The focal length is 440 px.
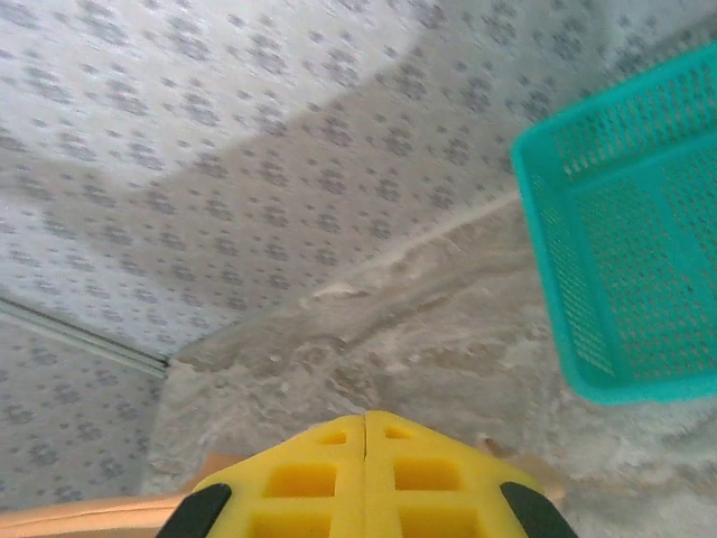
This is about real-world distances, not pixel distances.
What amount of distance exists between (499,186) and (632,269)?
0.763 feet

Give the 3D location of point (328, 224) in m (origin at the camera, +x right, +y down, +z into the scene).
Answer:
(-0.051, -0.073, 0.720)

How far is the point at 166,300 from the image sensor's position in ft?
2.839

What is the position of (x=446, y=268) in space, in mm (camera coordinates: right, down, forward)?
(129, -2, 657)

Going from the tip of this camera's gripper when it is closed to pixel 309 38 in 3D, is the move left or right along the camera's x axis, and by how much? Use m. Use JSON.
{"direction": "left", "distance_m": 0.057}

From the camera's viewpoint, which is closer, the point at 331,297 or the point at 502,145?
the point at 502,145

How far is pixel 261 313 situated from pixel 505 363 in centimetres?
51.1

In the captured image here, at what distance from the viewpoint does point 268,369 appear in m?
0.784

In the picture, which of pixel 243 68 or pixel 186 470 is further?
pixel 186 470

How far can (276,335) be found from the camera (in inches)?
32.17

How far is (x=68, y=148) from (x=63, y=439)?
57.1 cm

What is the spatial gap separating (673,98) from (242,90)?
501mm

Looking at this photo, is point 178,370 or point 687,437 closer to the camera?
point 687,437

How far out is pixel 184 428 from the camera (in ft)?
2.768

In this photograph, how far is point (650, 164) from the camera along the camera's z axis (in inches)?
21.25

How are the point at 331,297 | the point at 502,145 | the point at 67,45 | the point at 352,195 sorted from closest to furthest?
the point at 67,45, the point at 502,145, the point at 352,195, the point at 331,297

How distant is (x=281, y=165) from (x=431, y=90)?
228 millimetres

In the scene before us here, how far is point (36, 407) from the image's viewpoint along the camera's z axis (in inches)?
31.80

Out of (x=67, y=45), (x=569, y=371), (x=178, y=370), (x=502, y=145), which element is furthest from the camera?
(x=178, y=370)

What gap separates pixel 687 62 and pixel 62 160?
2.543 ft

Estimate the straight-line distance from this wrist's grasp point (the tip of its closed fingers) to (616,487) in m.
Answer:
0.433

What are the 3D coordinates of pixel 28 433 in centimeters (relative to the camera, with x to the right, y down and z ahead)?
(-59.9, 29.6, 78.2)

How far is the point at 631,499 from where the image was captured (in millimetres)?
398

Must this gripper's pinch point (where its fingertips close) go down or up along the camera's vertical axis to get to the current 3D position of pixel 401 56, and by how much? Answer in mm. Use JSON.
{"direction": "up", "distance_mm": 284}

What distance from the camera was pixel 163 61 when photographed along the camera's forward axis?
497 mm

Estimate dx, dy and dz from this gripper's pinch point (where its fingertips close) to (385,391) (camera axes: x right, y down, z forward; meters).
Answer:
(0.035, 0.136, 0.521)

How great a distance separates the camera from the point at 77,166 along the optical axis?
23.78 inches
